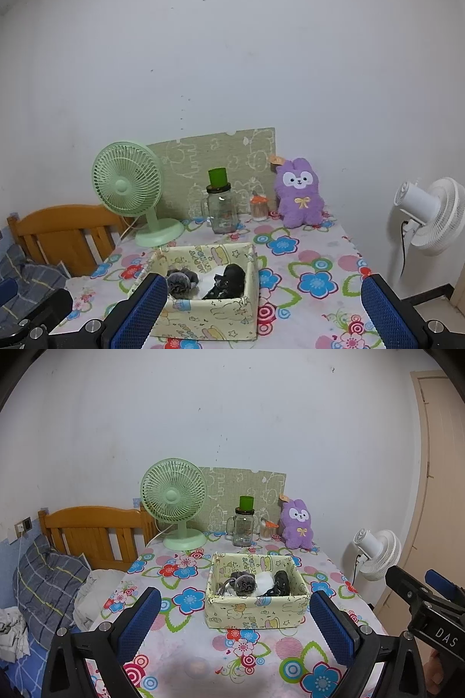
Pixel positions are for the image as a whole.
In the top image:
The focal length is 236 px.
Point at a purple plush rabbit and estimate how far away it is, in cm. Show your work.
Position in the image: (299, 193)
Edges: (277, 196), (318, 190)
Size in the image = sqrt((318 - 277)^2 + (196 - 190)^2) = 41 px
True size: about 12.6 cm
Depth = focal length * true size / size in the image = 236 * 12.6 / 41 = 72.5 cm
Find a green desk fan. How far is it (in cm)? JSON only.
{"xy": [129, 187], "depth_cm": 53.2}
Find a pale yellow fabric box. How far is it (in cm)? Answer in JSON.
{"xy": [212, 320], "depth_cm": 30.7}
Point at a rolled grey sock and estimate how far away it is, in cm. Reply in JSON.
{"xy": [181, 281], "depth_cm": 34.2}
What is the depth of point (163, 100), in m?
0.660
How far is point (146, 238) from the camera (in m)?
0.659
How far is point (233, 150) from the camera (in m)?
0.741
